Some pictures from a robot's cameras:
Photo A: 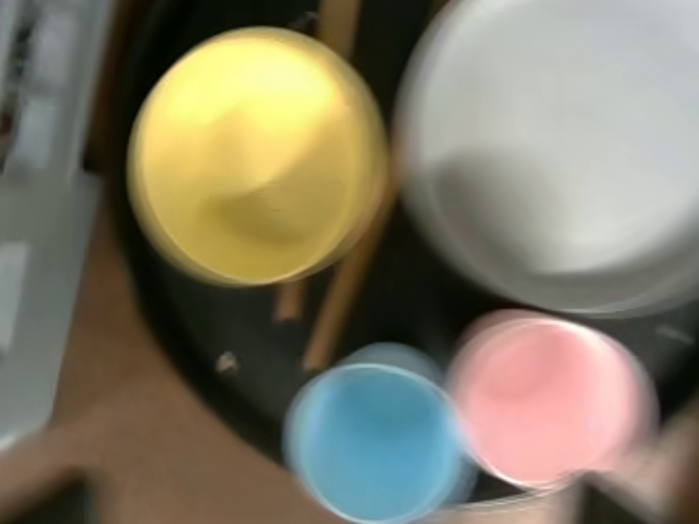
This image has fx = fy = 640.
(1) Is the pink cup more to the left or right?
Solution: right
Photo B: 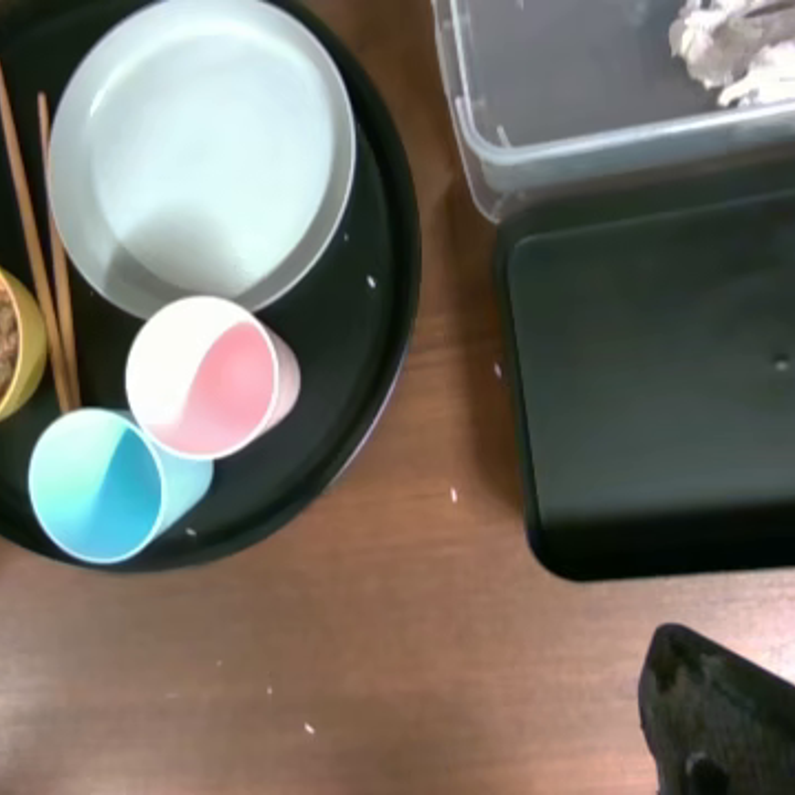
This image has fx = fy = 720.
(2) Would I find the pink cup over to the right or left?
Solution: left
